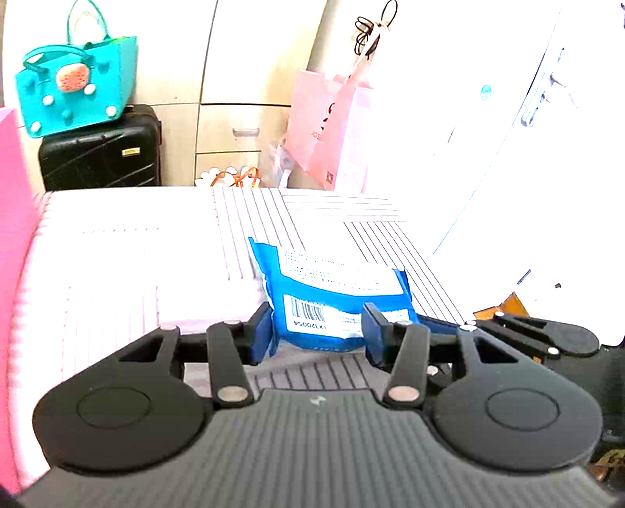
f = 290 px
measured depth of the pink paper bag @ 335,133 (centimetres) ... 63.2
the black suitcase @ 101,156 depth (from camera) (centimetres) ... 55.7
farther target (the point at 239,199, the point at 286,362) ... point at 239,199
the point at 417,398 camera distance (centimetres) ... 5.7
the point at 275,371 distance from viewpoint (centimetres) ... 16.6
